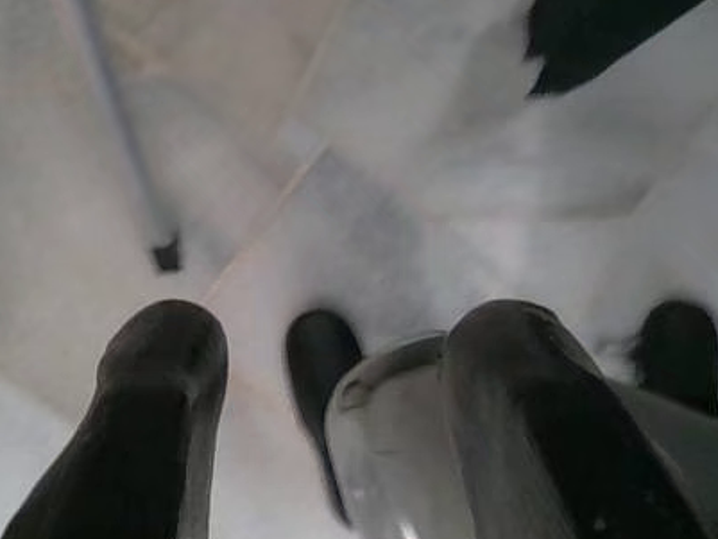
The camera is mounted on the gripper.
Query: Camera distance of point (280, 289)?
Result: 609 mm
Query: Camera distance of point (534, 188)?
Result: 625 mm
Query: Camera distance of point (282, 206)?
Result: 609 mm
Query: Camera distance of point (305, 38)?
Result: 611 mm
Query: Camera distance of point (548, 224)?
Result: 626 mm
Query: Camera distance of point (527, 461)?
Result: 73 mm
